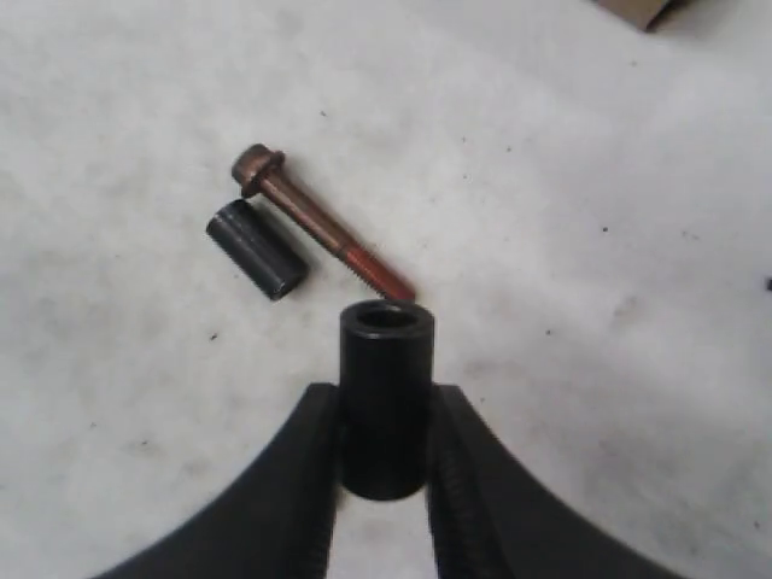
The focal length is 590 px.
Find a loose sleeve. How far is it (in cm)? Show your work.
Position in the image: (256, 250)
Edges: (221, 209), (294, 287)
Span in the image = sqrt((294 - 221)**2 + (287 - 209)**2) = 107 px
True span ~ 3.4 cm
Depth = focal length * true span / span in the image = 590 * 3.4 / 107 = 18.7 cm
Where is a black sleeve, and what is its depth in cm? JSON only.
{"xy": [386, 386], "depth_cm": 10.5}
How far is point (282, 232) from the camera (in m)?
0.197
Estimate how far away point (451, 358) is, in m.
0.192
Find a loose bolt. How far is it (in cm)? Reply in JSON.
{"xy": [320, 235], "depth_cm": 18.7}
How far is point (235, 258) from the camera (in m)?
0.186
